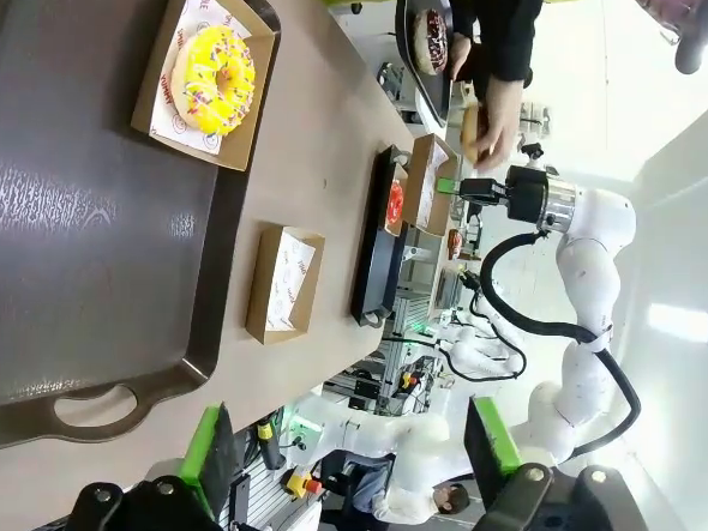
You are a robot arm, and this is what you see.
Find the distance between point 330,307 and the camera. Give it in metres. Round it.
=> about 0.77 metres
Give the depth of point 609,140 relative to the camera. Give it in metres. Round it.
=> about 3.95 metres
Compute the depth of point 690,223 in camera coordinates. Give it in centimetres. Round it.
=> about 287 centimetres
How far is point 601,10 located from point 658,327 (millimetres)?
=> about 3168 millimetres
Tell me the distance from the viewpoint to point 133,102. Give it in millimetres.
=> about 285 millimetres
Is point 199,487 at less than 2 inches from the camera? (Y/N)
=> N
